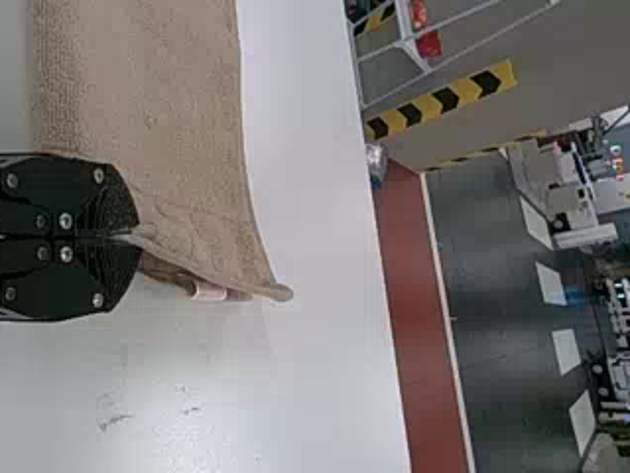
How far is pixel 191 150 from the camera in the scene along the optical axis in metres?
0.281

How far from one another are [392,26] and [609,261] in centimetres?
1145.1

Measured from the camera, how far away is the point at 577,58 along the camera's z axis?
1.867 m

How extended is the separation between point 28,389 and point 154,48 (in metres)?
0.216

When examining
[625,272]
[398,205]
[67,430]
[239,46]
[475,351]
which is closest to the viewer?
[67,430]

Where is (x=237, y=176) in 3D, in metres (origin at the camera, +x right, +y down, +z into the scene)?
(-0.058, -0.044, 0.311)

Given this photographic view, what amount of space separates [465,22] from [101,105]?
7.426 ft

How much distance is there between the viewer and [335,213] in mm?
426

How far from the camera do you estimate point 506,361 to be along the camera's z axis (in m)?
3.810

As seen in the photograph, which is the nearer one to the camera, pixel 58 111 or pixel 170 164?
pixel 58 111

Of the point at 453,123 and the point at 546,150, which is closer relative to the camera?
the point at 453,123

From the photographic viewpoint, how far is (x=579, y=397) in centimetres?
619.4

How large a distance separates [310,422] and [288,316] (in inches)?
3.23

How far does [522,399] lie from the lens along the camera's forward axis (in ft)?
12.939

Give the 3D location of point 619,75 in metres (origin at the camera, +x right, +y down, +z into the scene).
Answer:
(1.386, -0.735, 2.044)

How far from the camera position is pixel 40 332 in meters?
0.190

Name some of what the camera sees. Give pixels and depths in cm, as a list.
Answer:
- small pale tag (207, 292): 26.2 cm
- towel (146, 109): 25.8 cm

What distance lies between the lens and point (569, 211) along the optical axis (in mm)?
7968
